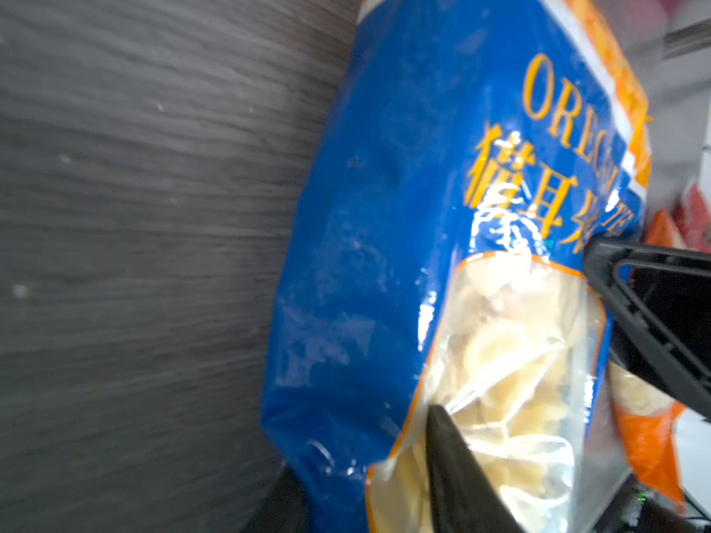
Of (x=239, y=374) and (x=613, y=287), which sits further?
(x=613, y=287)

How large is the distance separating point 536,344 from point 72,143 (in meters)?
0.145

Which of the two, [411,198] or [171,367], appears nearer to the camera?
[411,198]

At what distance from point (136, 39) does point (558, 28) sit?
105mm

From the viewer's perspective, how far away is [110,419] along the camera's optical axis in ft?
0.264

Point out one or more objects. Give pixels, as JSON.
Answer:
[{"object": "bag", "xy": [403, 230]}]

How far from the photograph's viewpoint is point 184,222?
8.1cm

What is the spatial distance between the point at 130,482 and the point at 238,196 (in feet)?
0.247

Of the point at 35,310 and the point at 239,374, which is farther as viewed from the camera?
the point at 239,374

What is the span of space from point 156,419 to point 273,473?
0.043 m

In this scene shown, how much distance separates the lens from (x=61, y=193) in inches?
2.71

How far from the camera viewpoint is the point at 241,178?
86 mm

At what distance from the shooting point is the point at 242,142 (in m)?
0.085

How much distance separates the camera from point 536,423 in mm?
109

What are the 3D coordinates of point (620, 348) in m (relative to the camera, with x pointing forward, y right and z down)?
(0.158, 0.149, 0.043)

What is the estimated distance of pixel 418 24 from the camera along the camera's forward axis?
0.062 m

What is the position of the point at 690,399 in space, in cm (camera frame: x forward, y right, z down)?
(11.9, 14.5, 5.4)

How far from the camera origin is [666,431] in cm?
29.5
